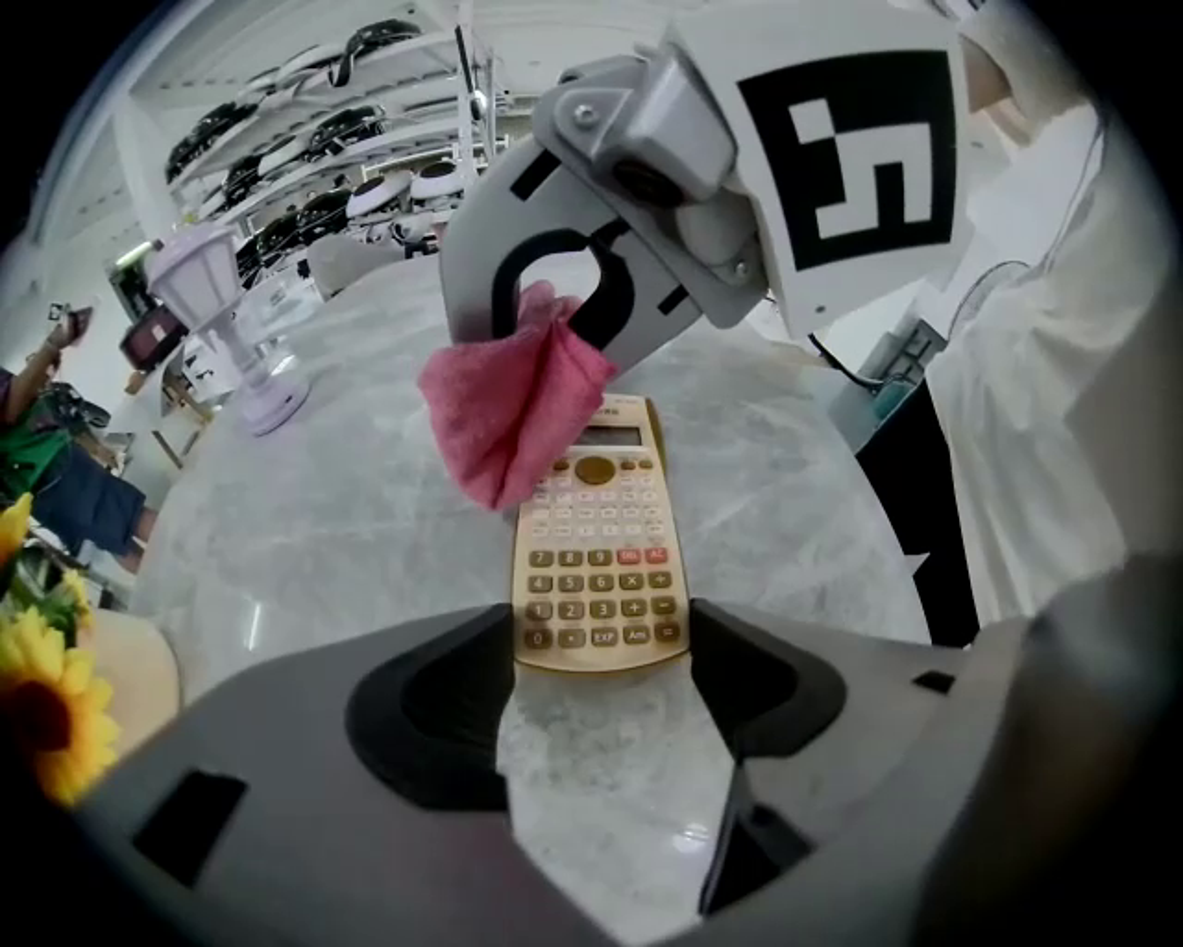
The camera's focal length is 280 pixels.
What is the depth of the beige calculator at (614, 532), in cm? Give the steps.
Actual size ~ 7.6 cm
Endpoints: (514, 542), (676, 527)
Size in the image = sqrt((676 - 514)**2 + (542 - 527)**2) = 163 px
Depth = focal length * actual size / size in the image = 280 * 7.6 / 163 = 13.1 cm
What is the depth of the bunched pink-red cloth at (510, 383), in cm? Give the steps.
Actual size ~ 6.0 cm
Endpoints: (481, 342), (561, 455)
Size in the image = sqrt((561 - 481)**2 + (455 - 342)**2) = 138 px
Depth = focal length * actual size / size in the image = 280 * 6.0 / 138 = 12.2 cm
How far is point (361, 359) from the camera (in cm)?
21.8
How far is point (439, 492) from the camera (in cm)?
14.7
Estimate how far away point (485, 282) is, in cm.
9.9
